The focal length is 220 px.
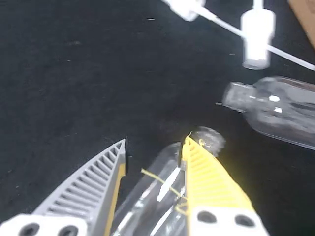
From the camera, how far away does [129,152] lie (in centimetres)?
17.1

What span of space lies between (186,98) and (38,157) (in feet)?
0.41

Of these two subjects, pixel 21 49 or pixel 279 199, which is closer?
pixel 279 199

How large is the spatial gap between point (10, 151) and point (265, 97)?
0.19 meters

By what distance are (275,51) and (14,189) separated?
0.23 m

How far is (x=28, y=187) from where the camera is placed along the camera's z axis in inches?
6.53

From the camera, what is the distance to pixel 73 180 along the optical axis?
9.4 centimetres

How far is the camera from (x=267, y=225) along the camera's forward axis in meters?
0.16

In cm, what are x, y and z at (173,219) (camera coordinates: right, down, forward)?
(1.4, 6.8, 14.5)

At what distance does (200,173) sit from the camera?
104mm

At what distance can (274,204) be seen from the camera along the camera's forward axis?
0.16 m

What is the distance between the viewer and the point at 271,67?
0.19 m

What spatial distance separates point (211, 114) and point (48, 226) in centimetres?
14.0

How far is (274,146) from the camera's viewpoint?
0.564ft

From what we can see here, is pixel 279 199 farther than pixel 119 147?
Yes

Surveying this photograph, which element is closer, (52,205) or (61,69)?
(52,205)

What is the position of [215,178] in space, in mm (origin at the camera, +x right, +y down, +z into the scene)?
(28, 28, 98)
